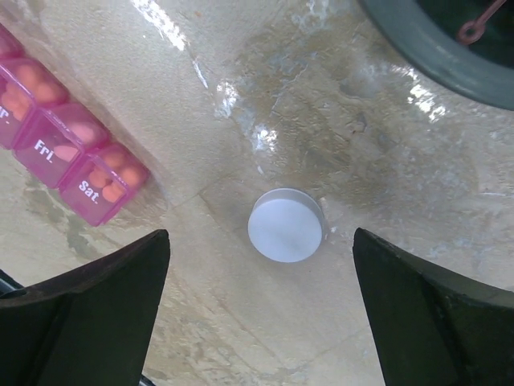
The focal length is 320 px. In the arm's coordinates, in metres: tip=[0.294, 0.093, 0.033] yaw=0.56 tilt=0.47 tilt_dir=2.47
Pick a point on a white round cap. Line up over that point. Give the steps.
White round cap: at (286, 219)
Where the gripper would land: (265, 221)
Offset right in the picture ≈ 0.010 m
Offset up in the picture ≈ 0.003 m
Picture right, in the arm's axes = (cos(yaw), sin(yaw)) = (cos(0.56), sin(0.56)) = (0.847, 0.531)
Picture up, in the arm's axes = (-sin(yaw), cos(yaw)) = (-0.531, 0.847)
Move = offset right * picture right + offset up * picture up = 0.010 * (0.847, 0.531) + 0.003 * (-0.531, 0.847) = (0.007, 0.008) m
New position = tip + move = (0.294, 0.093) + (0.007, 0.008) = (0.301, 0.101) m
Distance to move = sqrt(0.007^2 + 0.008^2) = 0.011 m
Already lined up (within 0.02 m)? 0.011 < 0.02, so yes
